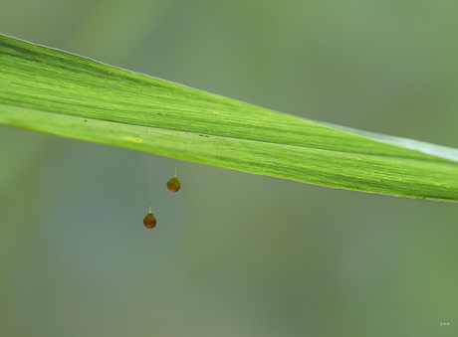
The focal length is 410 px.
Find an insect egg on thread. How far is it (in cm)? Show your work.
Pixel: (149, 216)
Endpoints: (143, 119), (150, 228)
Apparent size = √((150 - 143)² + (228 - 119)²) = 109 px
Real size ≈ 1.8 cm
Distance from the camera = focal length × real size / apparent size = 410 × 1.8 / 109 = 6.8 cm
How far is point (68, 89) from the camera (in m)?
0.05
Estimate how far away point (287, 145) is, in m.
0.06
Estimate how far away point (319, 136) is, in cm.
5.4
